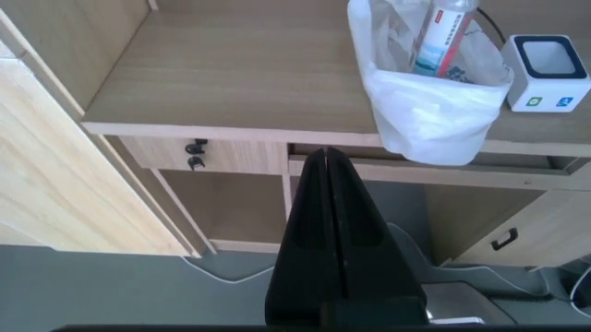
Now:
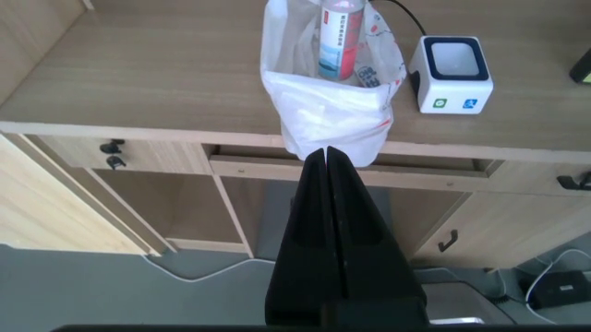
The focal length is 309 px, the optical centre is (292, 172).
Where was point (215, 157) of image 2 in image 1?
[294, 156]
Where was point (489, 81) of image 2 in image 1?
[588, 79]
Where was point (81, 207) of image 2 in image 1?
[140, 208]
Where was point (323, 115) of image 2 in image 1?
[439, 114]
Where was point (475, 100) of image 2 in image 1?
[570, 99]
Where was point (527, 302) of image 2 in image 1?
[572, 300]
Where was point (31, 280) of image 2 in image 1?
[72, 283]
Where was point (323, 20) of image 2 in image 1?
[434, 19]
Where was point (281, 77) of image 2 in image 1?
[394, 75]
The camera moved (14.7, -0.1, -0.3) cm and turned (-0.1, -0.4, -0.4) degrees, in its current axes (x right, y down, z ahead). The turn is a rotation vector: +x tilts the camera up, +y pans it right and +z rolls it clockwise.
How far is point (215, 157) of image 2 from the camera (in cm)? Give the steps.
In image 1: (294, 156)
Lens distortion: small
With the camera's turn undone = (294, 156) rotated by (0.1, 0.4, 0.4) degrees = (296, 155)
Shift in x = 296 - 215 = 81 px
Pixels from centre = 296 - 292 = 4 px
Depth = (focal length * move right - pixels from centre * move ahead) / shift = (309 * 14.7 - 4 * (-0.3)) / 81 = (4542.3 - (-1.2)) / 81 = 4543.5 / 81 = 56.1 cm
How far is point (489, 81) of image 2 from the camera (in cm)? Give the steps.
In image 1: (588, 79)
Lens distortion: small
With the camera's turn undone = (588, 79) rotated by (0.1, 0.4, 0.4) degrees = (593, 80)
Shift in x = 593 - 489 = 104 px
Pixels from centre = 593 - 292 = 301 px
Depth = (focal length * move right - pixels from centre * move ahead) / shift = (309 * 14.7 - 301 * (-0.3)) / 104 = (4542.3 - (-90.3)) / 104 = 4632.6 / 104 = 44.5 cm
